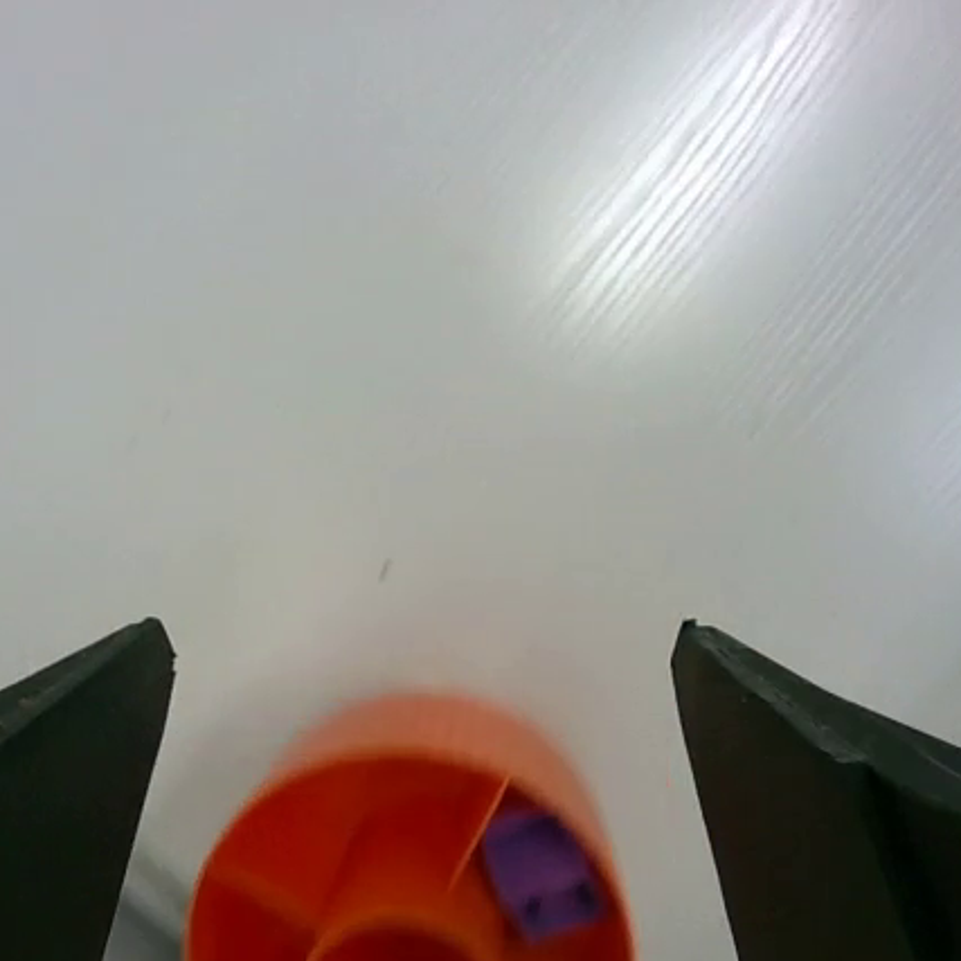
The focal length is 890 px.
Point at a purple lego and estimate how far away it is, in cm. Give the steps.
Position in the image: (543, 878)
Edges: (516, 812), (563, 931)
Size in the image = sqrt((563 - 516)^2 + (931 - 812)^2) = 128 px
Physical size: about 4.2 cm
Depth = focal length * physical size / size in the image = 890 * 4.2 / 128 = 29.2 cm
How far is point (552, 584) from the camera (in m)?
0.362
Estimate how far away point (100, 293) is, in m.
0.361
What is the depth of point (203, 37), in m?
0.348
